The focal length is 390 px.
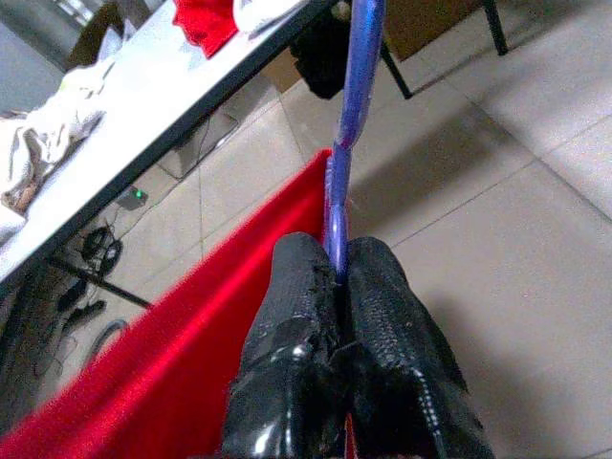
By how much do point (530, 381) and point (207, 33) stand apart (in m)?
0.781

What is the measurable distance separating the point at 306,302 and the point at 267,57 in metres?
0.360

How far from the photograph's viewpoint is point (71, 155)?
0.661 m

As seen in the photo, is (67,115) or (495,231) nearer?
(67,115)

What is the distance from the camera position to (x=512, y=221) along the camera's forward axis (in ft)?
2.851

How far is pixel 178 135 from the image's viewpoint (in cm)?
41.3

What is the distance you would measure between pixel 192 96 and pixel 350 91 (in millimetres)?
371

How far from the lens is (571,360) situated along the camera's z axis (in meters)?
0.687

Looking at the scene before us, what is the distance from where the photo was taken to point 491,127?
1019 millimetres

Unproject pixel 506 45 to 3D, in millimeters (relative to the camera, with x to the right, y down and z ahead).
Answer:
(597, -523, 1115)

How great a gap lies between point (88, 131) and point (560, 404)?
0.940 meters

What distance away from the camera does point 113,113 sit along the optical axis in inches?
24.56

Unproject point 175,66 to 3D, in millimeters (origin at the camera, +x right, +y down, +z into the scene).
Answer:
(-172, -215, 524)

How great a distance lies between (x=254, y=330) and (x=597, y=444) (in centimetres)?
80.5

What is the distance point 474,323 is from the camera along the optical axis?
81.0 cm

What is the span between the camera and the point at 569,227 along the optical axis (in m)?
0.796

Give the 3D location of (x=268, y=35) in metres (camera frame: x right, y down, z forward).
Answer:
(-0.032, -0.178, 0.362)

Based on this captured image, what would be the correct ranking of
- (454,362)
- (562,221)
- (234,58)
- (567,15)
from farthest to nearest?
(567,15) → (562,221) → (234,58) → (454,362)

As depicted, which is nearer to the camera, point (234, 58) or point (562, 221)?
point (234, 58)

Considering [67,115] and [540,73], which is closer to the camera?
[67,115]

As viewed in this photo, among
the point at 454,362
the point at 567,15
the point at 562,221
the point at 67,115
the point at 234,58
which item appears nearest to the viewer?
the point at 454,362

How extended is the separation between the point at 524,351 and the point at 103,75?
3.430 ft

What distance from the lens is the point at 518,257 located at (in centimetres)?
82.3
